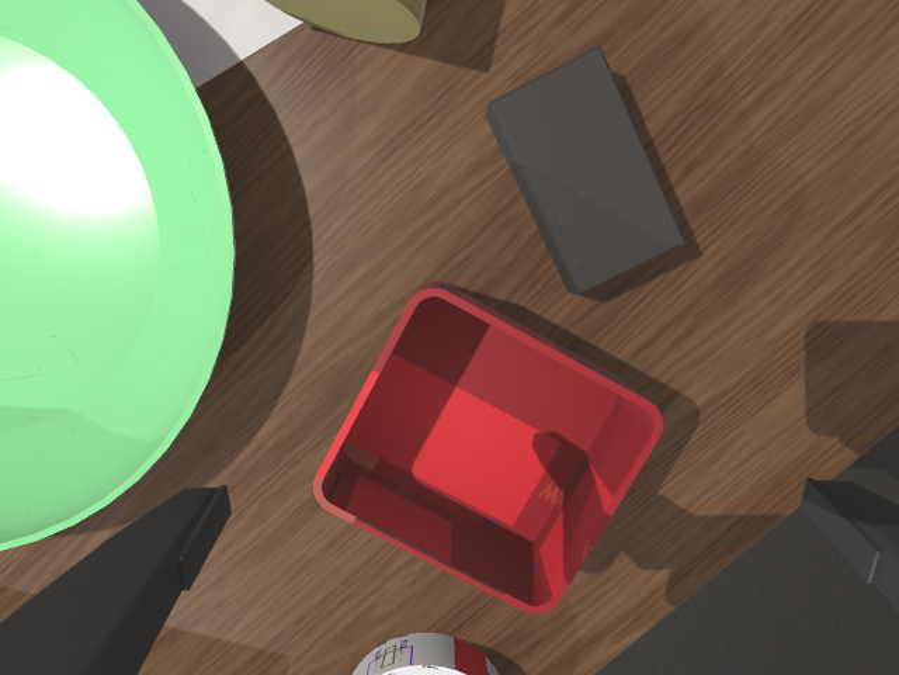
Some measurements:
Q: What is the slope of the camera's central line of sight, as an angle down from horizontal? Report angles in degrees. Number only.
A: 82
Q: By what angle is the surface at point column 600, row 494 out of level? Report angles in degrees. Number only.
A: 90
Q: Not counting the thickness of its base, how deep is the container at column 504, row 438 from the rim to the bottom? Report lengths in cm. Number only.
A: 3.8
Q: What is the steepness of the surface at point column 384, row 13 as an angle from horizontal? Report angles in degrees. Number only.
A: 90
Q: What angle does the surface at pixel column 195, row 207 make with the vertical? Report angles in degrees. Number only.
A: 59
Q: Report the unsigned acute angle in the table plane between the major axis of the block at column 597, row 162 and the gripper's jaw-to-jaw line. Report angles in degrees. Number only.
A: 64
